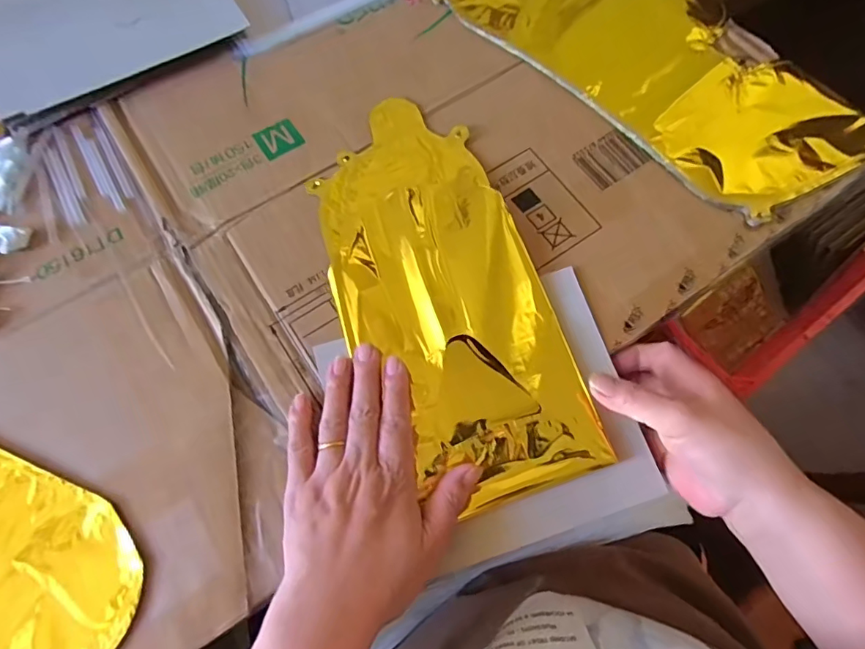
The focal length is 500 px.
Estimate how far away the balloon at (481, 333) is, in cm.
35.7
